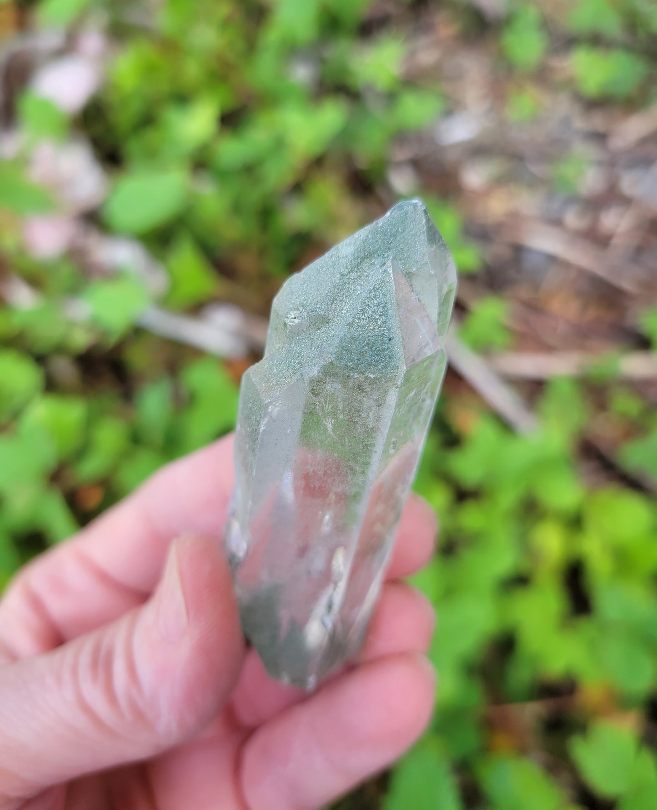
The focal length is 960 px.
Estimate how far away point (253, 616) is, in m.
0.171
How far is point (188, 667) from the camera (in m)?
0.157
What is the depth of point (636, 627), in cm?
21.0
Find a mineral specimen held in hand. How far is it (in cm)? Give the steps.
Position in the image: (335, 439)
Edges: (278, 678), (400, 204)
Apparent size = √((400 − 278)² + (678 − 204)²) = 489 px
Actual size ≈ 7.6 cm
Distance from the camera = focal length × actual size ÷ apparent size = 960 × 7.6 ÷ 489 = 14.9 cm
